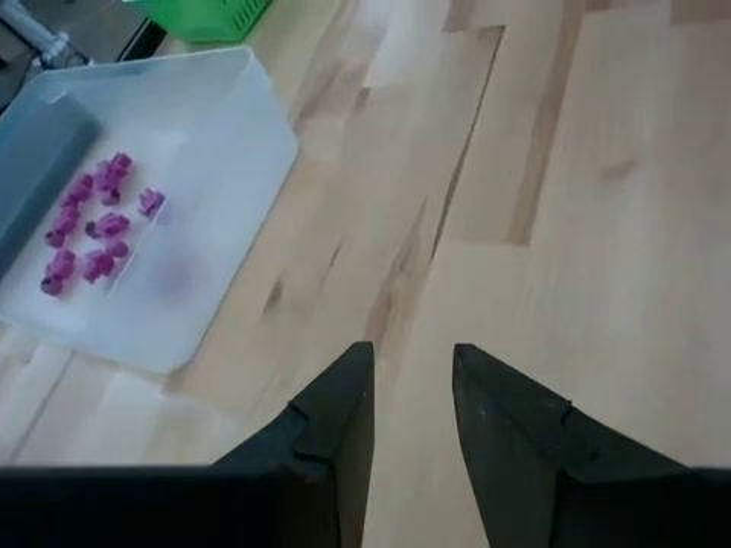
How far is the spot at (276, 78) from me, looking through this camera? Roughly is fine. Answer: about 38 cm
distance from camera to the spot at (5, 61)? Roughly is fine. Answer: about 316 cm
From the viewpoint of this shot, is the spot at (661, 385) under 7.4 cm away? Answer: no
